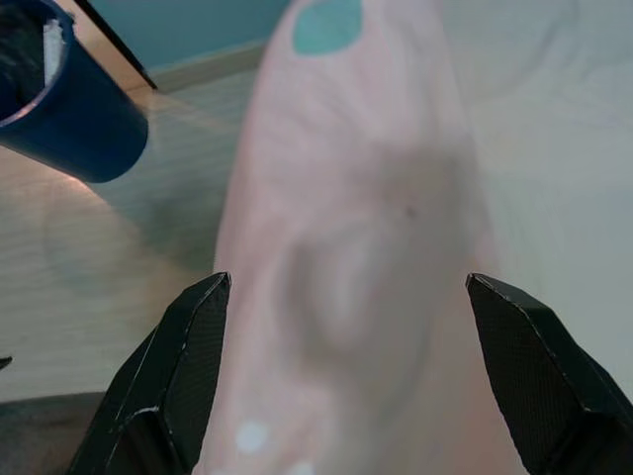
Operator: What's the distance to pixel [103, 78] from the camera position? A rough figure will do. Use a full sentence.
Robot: The distance from the camera to pixel [103, 78] is 84cm.
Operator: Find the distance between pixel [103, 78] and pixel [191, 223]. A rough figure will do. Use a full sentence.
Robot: As the crow flies, pixel [103, 78] to pixel [191, 223] is 35cm.
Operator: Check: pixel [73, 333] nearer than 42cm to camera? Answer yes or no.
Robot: No
